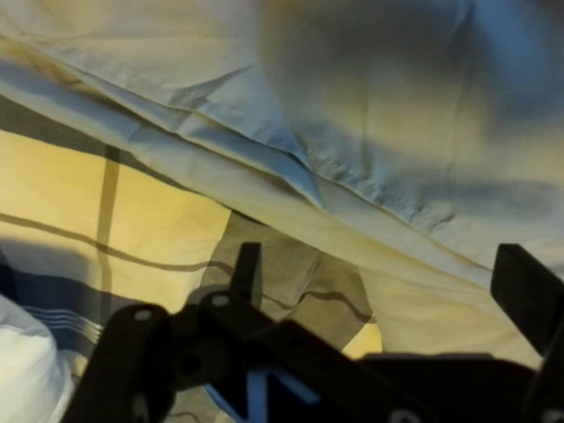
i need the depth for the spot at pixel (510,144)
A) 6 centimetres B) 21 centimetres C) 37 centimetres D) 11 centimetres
B
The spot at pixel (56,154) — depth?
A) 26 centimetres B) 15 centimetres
A
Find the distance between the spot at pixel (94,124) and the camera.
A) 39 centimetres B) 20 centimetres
B
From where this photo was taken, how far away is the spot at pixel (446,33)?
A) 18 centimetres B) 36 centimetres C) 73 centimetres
A
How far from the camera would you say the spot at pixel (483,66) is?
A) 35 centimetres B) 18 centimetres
B
